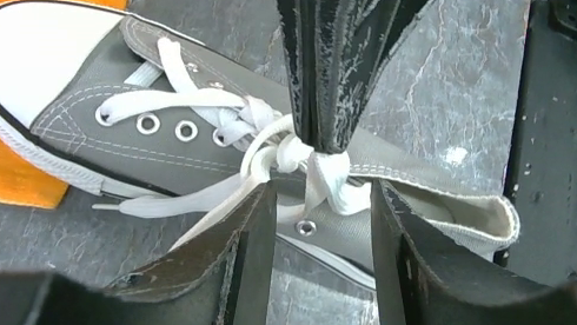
### If the picture loses rows of pixels from its bottom, does the shoe outlast the white toe cap located at (30, 45)?
No.

### Measuring the shoe's sideways offset from the gripper along the camera's right-to-left axis, is it negative or positive?
Positive.

### If you stood in front of the camera, facing it, which way, left or right, would you turn your head to look straight at the white toe cap located at (30, 45)?
Right.

### If the photo were flipped upside down, which of the white toe cap located at (30, 45) or the shoe would end up nearer the top edge?
The shoe.

### Is the shoe lost if only the right half of the frame is kept?
Yes.

